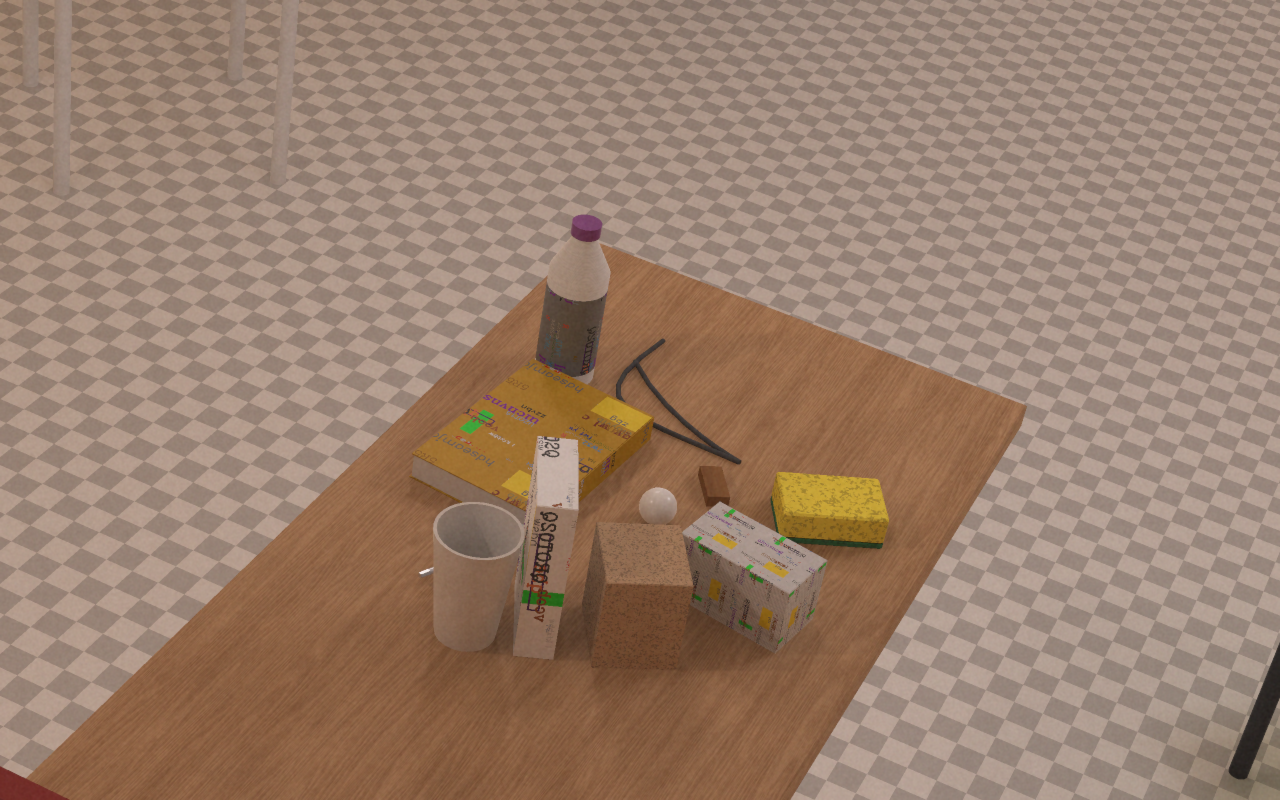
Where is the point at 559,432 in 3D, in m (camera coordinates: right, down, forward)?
(-0.078, 0.032, 2.332)

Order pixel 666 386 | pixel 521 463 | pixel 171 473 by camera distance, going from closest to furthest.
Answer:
pixel 521 463, pixel 666 386, pixel 171 473

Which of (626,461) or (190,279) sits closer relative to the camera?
(626,461)

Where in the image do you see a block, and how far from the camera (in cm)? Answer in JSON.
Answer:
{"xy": [713, 485], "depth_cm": 232.7}

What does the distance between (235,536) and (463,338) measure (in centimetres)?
64.9

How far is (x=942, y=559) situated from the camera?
368.2cm

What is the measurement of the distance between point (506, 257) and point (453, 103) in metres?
0.540

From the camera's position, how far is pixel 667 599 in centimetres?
206.9

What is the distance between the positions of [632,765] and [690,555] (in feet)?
0.759

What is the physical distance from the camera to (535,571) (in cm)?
204.7

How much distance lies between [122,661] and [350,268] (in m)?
1.054

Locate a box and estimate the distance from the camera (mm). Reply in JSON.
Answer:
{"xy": [752, 576], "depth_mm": 2133}

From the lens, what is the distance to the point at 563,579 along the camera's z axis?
205.3cm

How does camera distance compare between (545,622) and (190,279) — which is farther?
(190,279)

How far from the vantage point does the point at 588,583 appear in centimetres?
214.1

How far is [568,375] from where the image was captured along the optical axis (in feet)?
7.980

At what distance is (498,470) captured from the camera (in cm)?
226.9

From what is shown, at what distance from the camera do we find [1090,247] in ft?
14.848

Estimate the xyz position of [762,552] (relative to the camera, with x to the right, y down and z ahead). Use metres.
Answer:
(0.110, 0.137, 2.157)
